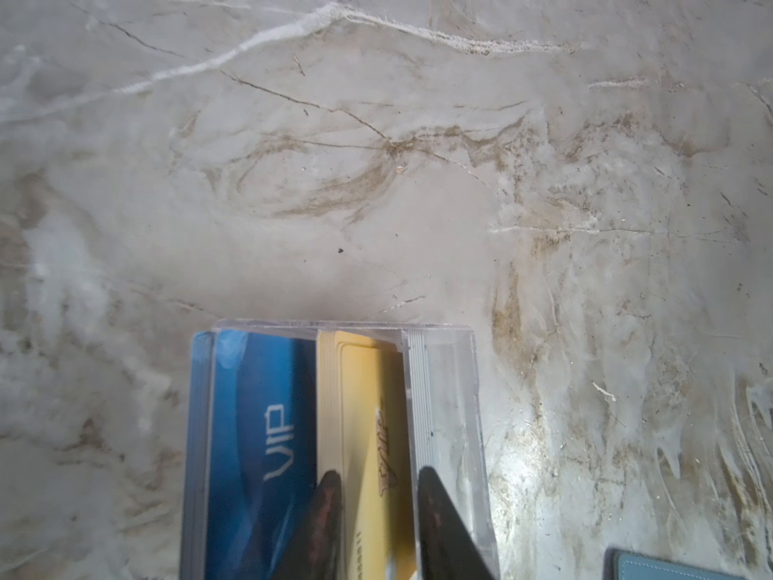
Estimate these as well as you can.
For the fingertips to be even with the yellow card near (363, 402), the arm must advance 1 inch.
